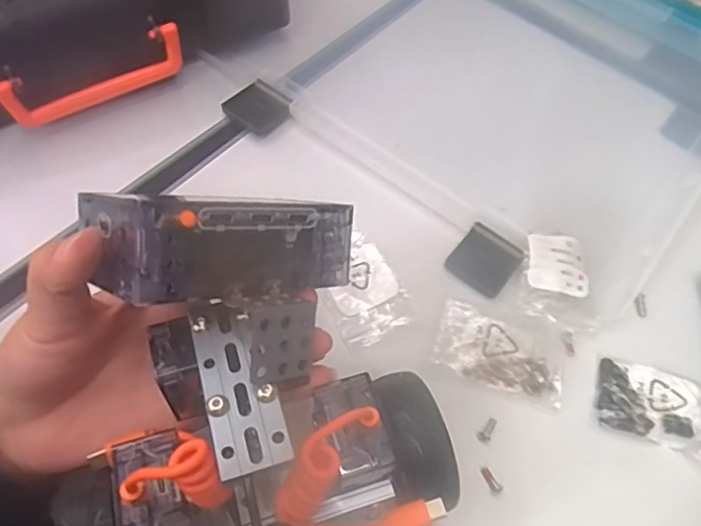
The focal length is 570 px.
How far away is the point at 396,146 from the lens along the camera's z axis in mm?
402

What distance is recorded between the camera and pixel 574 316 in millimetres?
341

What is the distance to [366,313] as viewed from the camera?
33.7cm

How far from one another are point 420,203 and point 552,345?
12.3 centimetres

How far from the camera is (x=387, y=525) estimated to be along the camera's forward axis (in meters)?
0.230

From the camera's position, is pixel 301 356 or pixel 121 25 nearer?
pixel 301 356

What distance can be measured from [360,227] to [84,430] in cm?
19.4

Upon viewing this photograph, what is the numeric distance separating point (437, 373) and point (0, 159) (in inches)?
12.48

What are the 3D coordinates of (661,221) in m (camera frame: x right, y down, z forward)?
(0.205, -0.027, 0.377)

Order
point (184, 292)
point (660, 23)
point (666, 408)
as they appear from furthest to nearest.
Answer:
point (660, 23), point (666, 408), point (184, 292)

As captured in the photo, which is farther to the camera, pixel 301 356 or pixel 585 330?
pixel 585 330

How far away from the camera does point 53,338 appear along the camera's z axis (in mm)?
210

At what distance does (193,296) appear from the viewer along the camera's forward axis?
0.185 meters

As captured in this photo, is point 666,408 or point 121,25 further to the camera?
point 121,25

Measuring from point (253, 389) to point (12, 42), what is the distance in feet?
0.927

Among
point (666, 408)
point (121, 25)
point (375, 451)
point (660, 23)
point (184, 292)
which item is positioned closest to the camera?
point (184, 292)

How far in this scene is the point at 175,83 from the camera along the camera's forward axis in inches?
16.46

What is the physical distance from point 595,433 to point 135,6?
14.65 inches

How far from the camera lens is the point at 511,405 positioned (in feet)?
1.042

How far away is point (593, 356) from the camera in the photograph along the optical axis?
0.335 metres

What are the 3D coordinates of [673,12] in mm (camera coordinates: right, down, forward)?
(256, -198, 454)

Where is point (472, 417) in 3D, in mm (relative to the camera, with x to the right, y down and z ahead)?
(66, 84, 311)
